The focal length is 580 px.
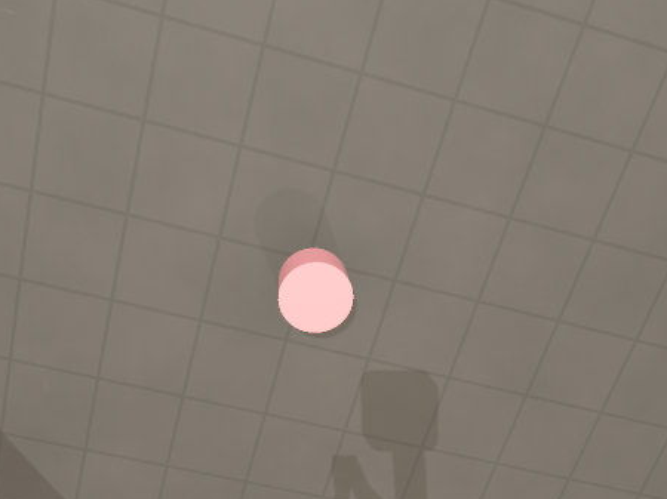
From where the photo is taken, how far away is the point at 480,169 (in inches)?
10.30

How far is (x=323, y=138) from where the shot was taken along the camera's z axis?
0.826 feet

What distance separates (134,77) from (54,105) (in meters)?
0.04

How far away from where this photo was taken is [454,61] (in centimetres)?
24.8

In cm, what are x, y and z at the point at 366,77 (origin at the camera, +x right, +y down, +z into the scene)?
(1.4, -7.1, 24.7)

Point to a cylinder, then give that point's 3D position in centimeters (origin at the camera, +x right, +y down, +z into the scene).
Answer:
(314, 290), at (-0.8, 1.8, 24.6)

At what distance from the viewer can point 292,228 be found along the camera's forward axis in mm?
261

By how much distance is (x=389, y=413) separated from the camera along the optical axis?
0.954ft

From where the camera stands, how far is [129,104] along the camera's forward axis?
241mm

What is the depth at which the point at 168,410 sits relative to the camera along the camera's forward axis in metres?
0.28

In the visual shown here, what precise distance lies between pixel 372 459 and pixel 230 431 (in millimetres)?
75

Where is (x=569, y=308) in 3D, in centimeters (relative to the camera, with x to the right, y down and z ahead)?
(11.3, 2.9, 28.4)

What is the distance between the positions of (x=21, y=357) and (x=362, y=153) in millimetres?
186

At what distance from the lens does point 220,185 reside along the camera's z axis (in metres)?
0.25

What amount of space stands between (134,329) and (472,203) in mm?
166
